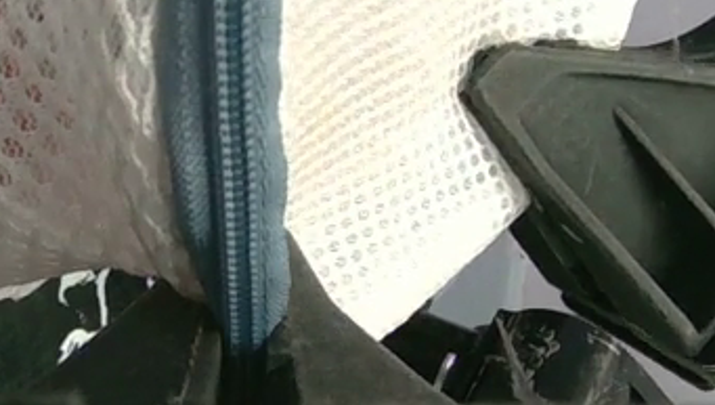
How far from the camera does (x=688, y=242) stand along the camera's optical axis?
21.2 centimetres

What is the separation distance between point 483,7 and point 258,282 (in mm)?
96

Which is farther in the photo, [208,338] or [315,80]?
[315,80]

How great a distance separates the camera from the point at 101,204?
0.330 feet

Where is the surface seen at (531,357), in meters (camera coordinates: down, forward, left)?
(0.066, 0.405, -0.073)

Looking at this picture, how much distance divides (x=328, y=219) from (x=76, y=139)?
0.08 metres

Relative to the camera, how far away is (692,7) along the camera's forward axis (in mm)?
584

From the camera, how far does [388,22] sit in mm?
160

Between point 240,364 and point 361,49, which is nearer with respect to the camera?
point 240,364

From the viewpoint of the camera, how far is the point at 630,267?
204mm

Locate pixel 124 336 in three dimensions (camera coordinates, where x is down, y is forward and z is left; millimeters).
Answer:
(14, 94, 24)

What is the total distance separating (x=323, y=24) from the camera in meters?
0.15

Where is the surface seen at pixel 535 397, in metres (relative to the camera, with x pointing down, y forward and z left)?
(0.080, 0.393, -0.072)

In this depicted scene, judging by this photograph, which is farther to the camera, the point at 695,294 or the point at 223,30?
the point at 695,294

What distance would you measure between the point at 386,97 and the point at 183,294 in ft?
0.25

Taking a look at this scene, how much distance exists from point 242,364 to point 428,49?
8.8 centimetres

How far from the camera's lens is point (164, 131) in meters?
0.09

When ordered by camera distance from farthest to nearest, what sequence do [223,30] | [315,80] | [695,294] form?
[695,294]
[315,80]
[223,30]

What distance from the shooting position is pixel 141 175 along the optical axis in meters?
0.09

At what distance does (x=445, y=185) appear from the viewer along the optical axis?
0.18 m

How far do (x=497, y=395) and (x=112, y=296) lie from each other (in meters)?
0.18

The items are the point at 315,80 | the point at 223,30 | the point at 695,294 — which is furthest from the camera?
the point at 695,294

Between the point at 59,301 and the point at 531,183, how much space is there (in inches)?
6.33
